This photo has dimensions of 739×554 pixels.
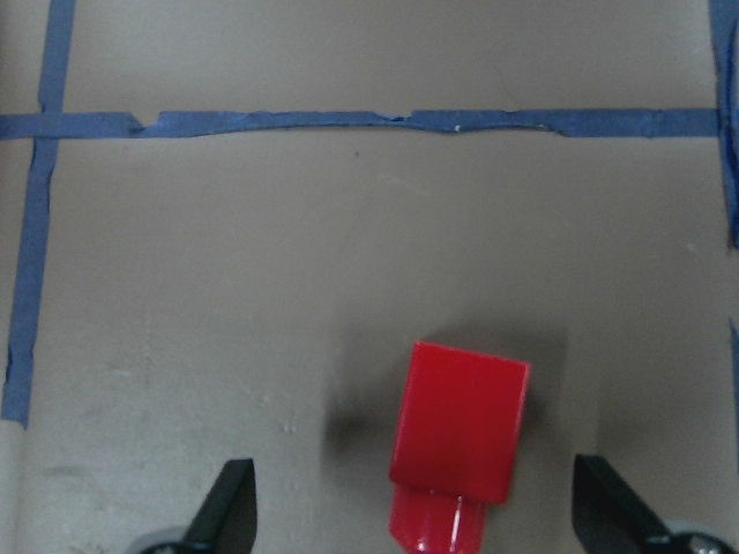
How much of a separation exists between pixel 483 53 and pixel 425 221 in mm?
63

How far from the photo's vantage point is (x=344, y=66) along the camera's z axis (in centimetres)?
18.9

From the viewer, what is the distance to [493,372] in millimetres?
141

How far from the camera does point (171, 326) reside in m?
0.18

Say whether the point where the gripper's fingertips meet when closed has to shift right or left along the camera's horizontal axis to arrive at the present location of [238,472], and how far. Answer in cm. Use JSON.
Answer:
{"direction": "left", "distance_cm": 4.6}

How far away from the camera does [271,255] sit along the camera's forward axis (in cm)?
18.3

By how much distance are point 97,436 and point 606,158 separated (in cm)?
19.4

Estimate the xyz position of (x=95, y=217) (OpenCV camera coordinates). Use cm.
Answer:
(-9.8, -2.1, 18.9)

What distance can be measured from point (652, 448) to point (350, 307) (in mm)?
105

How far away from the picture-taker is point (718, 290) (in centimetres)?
17.1

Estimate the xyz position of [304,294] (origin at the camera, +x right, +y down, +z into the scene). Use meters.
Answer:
(-0.023, 0.006, 0.181)

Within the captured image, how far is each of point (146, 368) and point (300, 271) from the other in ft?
0.20

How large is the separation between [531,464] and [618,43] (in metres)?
0.14

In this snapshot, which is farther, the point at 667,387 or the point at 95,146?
the point at 95,146

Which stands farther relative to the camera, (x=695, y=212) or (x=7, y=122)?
(x=7, y=122)

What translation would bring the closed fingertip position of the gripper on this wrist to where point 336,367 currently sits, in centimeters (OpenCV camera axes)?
(-2.3, -2.8, 1.7)

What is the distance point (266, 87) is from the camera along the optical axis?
0.19m

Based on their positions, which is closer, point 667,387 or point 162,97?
point 667,387

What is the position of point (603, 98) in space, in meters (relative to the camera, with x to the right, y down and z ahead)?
(0.078, -0.060, 0.181)

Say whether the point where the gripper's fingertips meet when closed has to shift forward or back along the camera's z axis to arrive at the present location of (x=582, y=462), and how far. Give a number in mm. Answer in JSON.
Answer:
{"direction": "back", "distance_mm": 21}

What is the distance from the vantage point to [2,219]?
19.2cm

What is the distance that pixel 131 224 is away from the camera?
0.19 meters

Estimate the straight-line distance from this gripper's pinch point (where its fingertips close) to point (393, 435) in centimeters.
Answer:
1.5

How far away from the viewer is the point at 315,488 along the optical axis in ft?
0.57

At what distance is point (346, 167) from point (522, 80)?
6.7 centimetres
